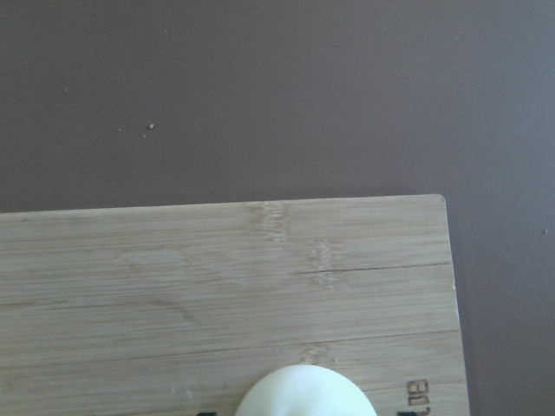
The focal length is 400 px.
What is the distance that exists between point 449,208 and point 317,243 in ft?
0.262

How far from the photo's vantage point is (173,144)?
0.203 m

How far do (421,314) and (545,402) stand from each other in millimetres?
90

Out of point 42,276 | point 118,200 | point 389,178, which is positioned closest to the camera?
point 42,276

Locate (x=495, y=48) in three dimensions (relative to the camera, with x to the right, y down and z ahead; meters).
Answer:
(0.127, -0.095, 0.235)

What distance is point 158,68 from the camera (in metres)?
0.208

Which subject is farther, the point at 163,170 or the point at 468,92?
the point at 468,92

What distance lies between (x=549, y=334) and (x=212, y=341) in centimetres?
17.8

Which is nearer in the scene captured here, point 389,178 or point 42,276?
point 42,276

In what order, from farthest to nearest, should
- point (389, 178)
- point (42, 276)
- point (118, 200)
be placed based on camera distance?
point (389, 178) → point (118, 200) → point (42, 276)

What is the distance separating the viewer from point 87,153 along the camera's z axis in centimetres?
19.7

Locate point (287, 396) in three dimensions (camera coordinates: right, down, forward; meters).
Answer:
(0.004, 0.075, 0.162)

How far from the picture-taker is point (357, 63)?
22.3 cm

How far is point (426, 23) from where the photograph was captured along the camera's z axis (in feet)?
0.761

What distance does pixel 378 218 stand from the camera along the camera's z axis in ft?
0.647

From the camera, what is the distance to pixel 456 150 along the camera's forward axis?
8.78 inches

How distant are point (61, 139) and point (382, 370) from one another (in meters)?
0.189

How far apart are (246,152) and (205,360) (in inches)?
3.99

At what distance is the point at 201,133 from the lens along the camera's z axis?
0.675 feet

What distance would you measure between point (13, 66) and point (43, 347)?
0.136m

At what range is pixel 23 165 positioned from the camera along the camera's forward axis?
0.192 metres

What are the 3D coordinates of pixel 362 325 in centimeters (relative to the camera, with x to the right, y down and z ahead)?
(4.0, 5.4, 18.9)

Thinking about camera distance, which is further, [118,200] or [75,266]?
[118,200]
